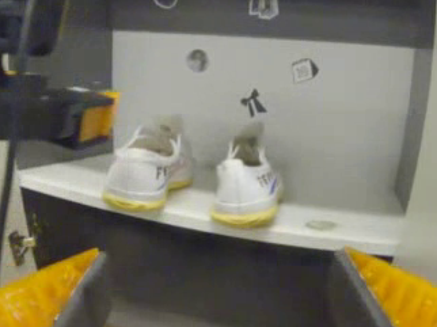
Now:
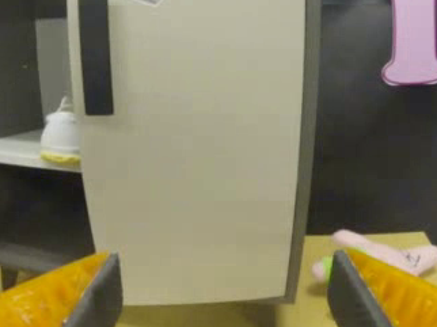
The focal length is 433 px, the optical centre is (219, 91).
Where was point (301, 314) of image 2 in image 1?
out of view
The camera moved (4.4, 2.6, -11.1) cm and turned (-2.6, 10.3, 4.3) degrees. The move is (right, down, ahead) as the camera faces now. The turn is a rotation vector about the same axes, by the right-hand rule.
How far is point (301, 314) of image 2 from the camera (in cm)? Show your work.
Same point in image 1: out of view, so can't triangulate
Depth ≈ 65.1 cm
